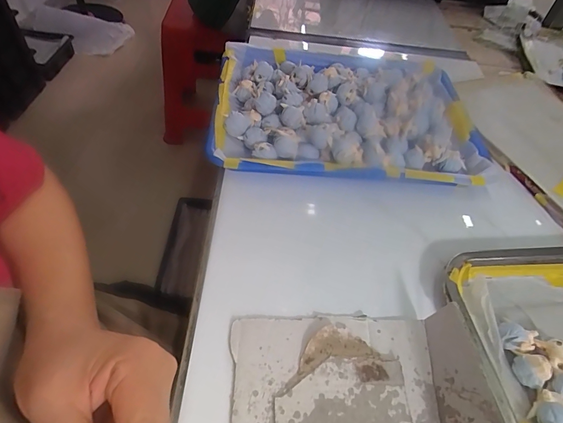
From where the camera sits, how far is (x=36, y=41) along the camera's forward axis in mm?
1727

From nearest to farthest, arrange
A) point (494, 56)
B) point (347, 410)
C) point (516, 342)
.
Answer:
1. point (347, 410)
2. point (516, 342)
3. point (494, 56)

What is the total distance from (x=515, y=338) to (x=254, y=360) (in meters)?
0.215

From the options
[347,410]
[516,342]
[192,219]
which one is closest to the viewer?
[347,410]

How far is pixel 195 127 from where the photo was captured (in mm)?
1626

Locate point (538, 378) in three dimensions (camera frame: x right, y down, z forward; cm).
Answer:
(20.1, 13.1, 28.0)

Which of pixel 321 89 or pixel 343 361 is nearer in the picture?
pixel 343 361

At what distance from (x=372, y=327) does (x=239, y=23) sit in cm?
103.6

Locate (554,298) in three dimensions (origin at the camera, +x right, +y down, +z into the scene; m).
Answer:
(0.265, 0.085, 0.347)

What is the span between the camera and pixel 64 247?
28.9 centimetres

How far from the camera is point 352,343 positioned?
0.293m

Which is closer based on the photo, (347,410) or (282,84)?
(347,410)

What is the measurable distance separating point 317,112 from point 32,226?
297 millimetres

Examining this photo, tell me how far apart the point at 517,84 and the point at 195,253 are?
100.2 centimetres

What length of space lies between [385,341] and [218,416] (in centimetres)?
14.5

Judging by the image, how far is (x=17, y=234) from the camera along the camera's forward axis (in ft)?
0.871

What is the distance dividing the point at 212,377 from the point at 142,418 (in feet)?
0.372

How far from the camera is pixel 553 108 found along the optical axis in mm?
547

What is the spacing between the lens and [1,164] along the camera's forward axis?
26.9 centimetres

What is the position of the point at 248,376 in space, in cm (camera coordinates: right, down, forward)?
(-2.5, 12.6, 27.3)

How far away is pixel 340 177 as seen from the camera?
40.5cm

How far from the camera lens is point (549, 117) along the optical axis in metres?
0.538
